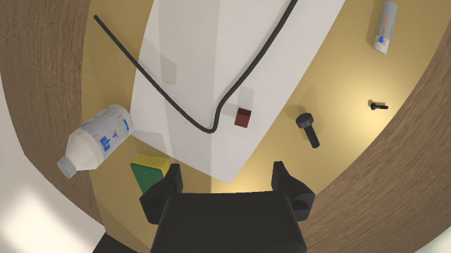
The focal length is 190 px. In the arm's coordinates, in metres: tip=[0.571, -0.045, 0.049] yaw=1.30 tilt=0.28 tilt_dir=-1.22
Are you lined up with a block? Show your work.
Block: at (242, 117)
Spot straight below the gripper: (243, 120)
Error right in the image ≈ -0.001 m
Error up in the image ≈ 0.003 m
Image right, in the arm's axes = (cos(yaw), sin(yaw)) = (cos(1.30), sin(1.30)) = (0.267, 0.964)
Image up, in the arm's axes = (-sin(yaw), cos(yaw)) = (-0.964, 0.267)
Move = error right × image right + error up × image up = -0.001 × (0.267, 0.964) + 0.003 × (-0.964, 0.267) = (-0.003, 0.000) m
Goal = tip + move = (0.571, -0.045) + (-0.003, 0.000) = (0.568, -0.045) m
Distance to move = √((-0.003)² + 0.000²) = 0.003 m
Lined up (within 0.02 m)? 0.003 < 0.02, so yes
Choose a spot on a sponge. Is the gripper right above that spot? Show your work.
Sponge: at (149, 170)
Spot straight below the gripper: (243, 120)
Error right in the image ≈ -0.159 m
Error up in the image ≈ -0.107 m
Image right, in the arm's axes = (cos(yaw), sin(yaw)) = (cos(1.30), sin(1.30)) = (0.267, 0.964)
Image up, in the arm's axes = (-sin(yaw), cos(yaw)) = (-0.964, 0.267)
Move = error right × image right + error up × image up = -0.159 × (0.267, 0.964) + (-0.107) × (-0.964, 0.267) = (0.061, -0.182) m
Goal = tip + move = (0.571, -0.045) + (0.061, -0.182) = (0.632, -0.227) m
Distance to move = √(0.061² + (-0.182)²) = 0.192 m
Lined up (within 0.02 m)? 0.192 ≥ 0.02, so no
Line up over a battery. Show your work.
Battery: at (385, 27)
Spot straight below the gripper: (243, 120)
Error right in the image ≈ 0.164 m
Error up in the image ≈ 0.138 m
Image right, in the arm's axes = (cos(yaw), sin(yaw)) = (cos(1.30), sin(1.30)) = (0.267, 0.964)
Image up, in the arm's axes = (-sin(yaw), cos(yaw)) = (-0.964, 0.267)
Move = error right × image right + error up × image up = 0.164 × (0.267, 0.964) + 0.138 × (-0.964, 0.267) = (-0.089, 0.195) m
Goal = tip + move = (0.571, -0.045) + (-0.089, 0.195) = (0.482, 0.150) m
Distance to move = √((-0.089)² + 0.195²) = 0.214 m
Lined up before the move (within 0.02 m)? 0.214 ≥ 0.02, so no
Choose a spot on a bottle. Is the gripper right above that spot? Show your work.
Bottle: at (96, 140)
Spot straight below the gripper: (243, 120)
Error right in the image ≈ -0.197 m
Error up in the image ≈ -0.014 m
Image right, in the arm's axes = (cos(yaw), sin(yaw)) = (cos(1.30), sin(1.30)) = (0.267, 0.964)
Image up, in the arm's axes = (-sin(yaw), cos(yaw)) = (-0.964, 0.267)
Move = error right × image right + error up × image up = -0.197 × (0.267, 0.964) + (-0.014) × (-0.964, 0.267) = (-0.039, -0.194) m
Goal = tip + move = (0.571, -0.045) + (-0.039, -0.194) = (0.532, -0.239) m
Distance to move = √((-0.039)² + (-0.194)²) = 0.198 m
Lined up (within 0.02 m)? 0.198 ≥ 0.02, so no
